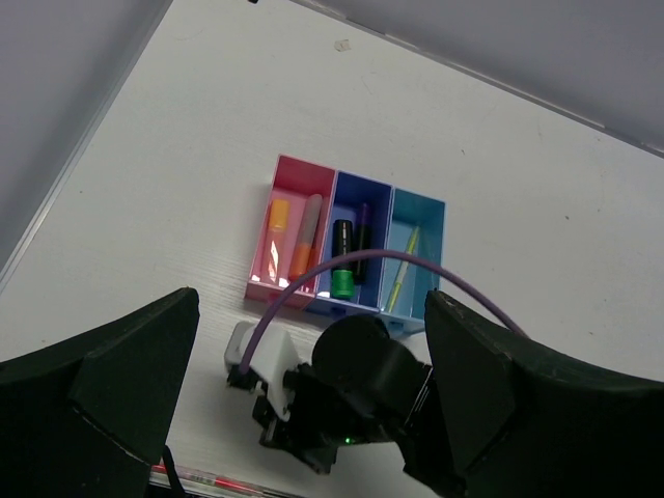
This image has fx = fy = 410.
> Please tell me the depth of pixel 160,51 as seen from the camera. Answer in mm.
Roughly 586 millimetres.
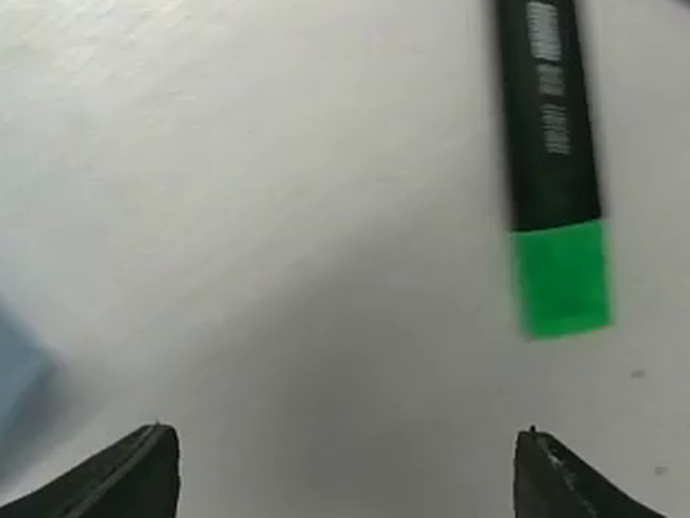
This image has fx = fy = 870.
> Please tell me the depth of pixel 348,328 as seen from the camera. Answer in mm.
Roughly 261 millimetres.
